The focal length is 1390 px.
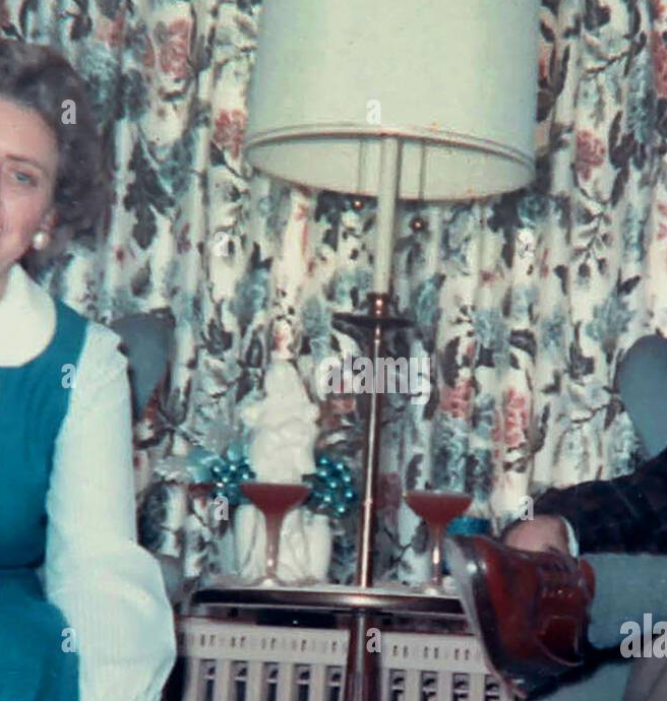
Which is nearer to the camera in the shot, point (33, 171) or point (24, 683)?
point (24, 683)

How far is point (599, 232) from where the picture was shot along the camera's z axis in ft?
8.34

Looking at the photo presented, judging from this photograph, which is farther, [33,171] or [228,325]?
[228,325]

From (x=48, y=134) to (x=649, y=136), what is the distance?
4.09 ft

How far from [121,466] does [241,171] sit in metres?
1.08

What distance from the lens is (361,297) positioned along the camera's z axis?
2.57m

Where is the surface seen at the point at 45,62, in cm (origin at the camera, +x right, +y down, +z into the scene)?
(-35, -35, 172)

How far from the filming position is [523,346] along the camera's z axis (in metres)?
2.53

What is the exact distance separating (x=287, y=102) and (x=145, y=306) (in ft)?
2.10

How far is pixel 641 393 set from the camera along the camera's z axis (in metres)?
2.06

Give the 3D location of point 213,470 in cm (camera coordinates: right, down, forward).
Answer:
(-19, 19, 217)

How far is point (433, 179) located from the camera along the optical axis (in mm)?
2270

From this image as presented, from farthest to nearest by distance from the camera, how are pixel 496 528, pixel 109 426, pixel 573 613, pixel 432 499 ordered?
pixel 496 528 → pixel 432 499 → pixel 109 426 → pixel 573 613

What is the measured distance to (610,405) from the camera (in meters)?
2.48

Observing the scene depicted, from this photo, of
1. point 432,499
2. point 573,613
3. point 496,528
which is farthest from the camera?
point 496,528

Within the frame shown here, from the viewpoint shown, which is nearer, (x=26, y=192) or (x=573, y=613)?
(x=573, y=613)

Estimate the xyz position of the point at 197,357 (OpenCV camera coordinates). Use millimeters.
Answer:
(-244, 12, 2511)

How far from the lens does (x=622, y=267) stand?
2.52 metres

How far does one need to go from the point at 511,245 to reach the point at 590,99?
31 cm

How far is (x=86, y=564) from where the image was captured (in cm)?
153

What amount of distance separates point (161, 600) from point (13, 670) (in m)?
0.19

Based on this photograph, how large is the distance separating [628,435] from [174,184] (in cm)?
93

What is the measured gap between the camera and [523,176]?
2.15m
